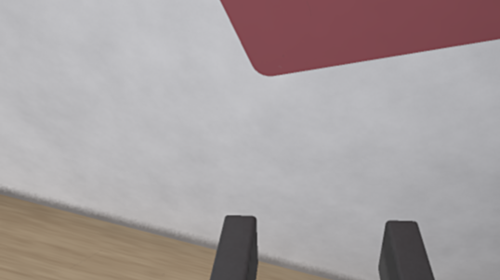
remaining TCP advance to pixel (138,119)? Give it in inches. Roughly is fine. about 13 inches
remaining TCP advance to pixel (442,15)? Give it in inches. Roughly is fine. about 9 inches
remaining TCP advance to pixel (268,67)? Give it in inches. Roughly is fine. about 11 inches
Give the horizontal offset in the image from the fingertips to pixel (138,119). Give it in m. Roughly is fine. 0.19 meters to the left
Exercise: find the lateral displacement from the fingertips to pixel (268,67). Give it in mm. 39 millimeters to the left
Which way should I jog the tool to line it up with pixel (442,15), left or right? right
